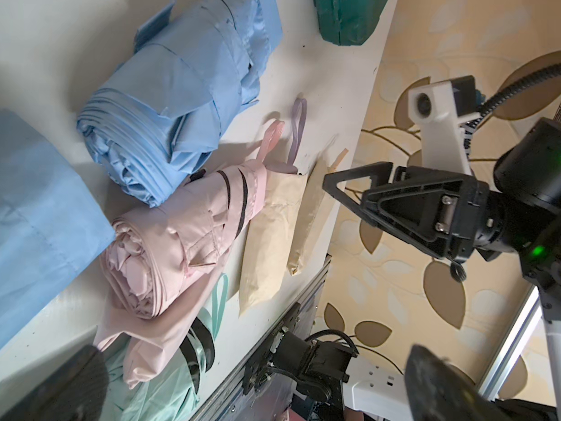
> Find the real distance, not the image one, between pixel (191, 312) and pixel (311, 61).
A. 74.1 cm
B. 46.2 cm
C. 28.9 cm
C. 28.9 cm
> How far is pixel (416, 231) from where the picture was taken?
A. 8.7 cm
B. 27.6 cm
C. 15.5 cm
B. 27.6 cm
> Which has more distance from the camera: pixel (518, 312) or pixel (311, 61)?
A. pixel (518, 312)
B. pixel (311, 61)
A. pixel (518, 312)
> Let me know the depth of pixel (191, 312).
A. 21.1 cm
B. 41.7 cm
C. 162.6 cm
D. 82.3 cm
A. 21.1 cm
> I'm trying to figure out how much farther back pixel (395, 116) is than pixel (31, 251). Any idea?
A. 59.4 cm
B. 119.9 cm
A. 59.4 cm
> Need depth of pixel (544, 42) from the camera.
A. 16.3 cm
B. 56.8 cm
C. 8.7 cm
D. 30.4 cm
B. 56.8 cm
